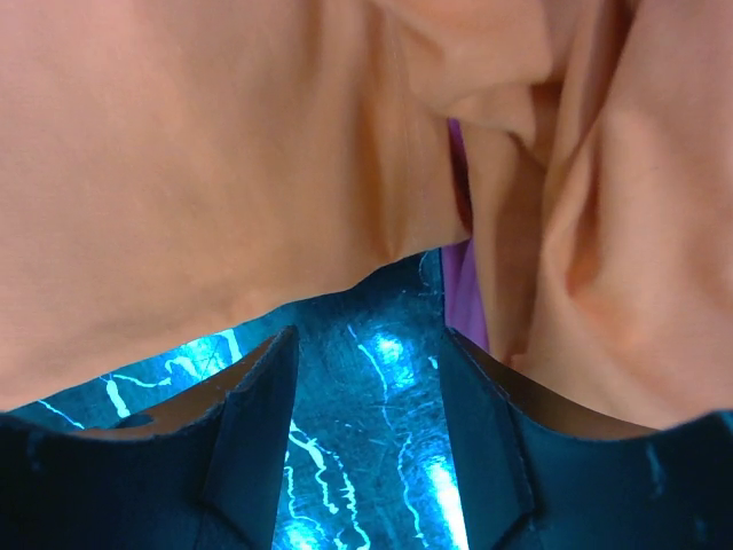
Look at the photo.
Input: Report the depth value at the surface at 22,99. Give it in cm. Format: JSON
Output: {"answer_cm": 14.9}
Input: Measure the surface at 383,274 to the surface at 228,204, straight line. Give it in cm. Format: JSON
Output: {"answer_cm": 6.5}
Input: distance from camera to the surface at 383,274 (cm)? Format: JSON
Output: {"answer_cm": 18.3}
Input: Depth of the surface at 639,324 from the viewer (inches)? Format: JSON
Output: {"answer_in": 4.7}
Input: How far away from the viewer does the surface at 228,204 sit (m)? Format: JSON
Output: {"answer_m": 0.165}
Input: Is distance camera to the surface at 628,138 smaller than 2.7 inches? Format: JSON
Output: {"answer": false}
